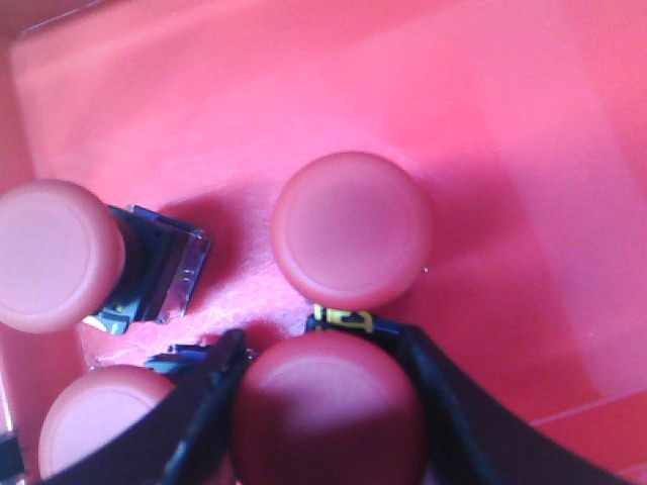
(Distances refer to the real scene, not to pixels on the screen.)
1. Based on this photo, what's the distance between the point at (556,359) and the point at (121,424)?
Somewhere around 14.4 cm.
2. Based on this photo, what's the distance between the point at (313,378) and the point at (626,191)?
Somewhere around 15.3 cm.
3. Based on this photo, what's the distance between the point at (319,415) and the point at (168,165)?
Somewhere around 14.6 cm.
